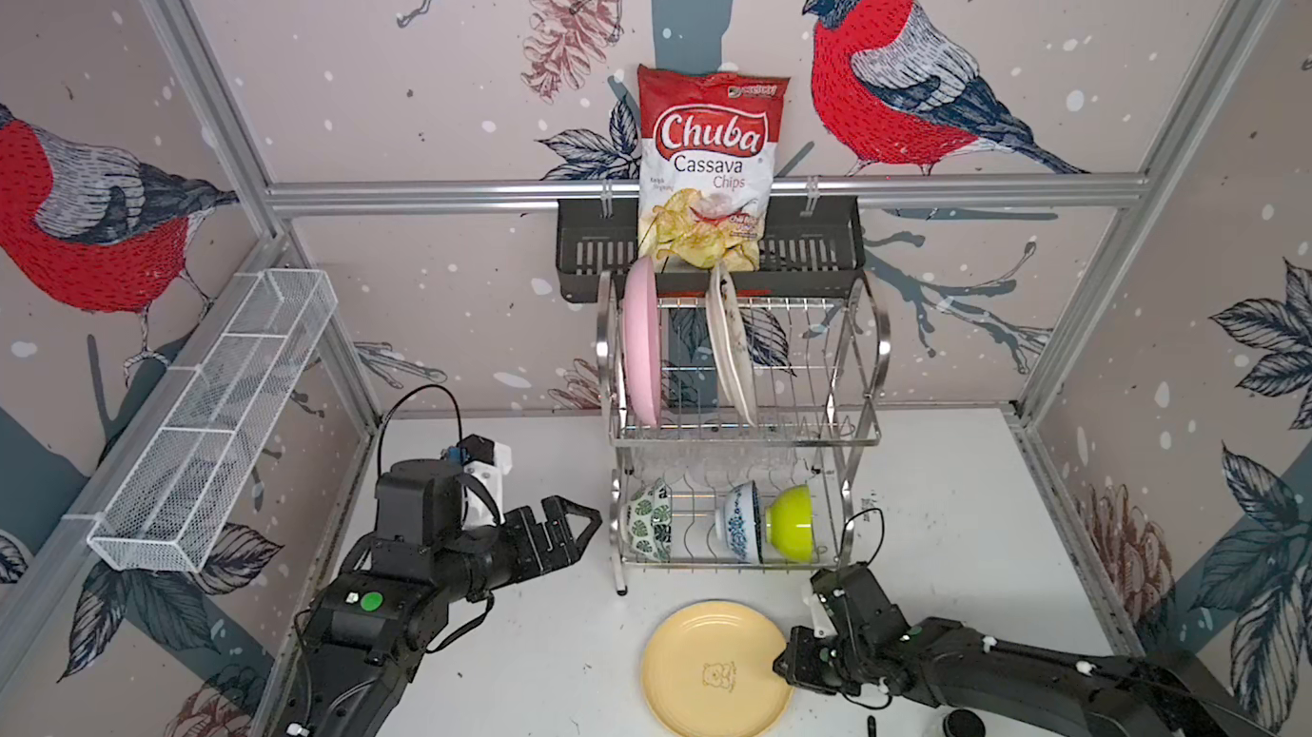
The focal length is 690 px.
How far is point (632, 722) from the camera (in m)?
0.877
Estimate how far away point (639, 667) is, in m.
0.939
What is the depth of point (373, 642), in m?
0.483
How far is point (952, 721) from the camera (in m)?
0.779
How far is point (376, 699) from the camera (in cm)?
47.3
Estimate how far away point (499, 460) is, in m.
0.677
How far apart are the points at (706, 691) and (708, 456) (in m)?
0.346
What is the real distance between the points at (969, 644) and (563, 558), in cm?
37.7
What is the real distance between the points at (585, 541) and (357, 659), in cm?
23.8
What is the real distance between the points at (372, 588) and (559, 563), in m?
0.175
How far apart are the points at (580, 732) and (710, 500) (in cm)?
37.9
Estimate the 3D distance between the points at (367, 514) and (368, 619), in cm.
67.0
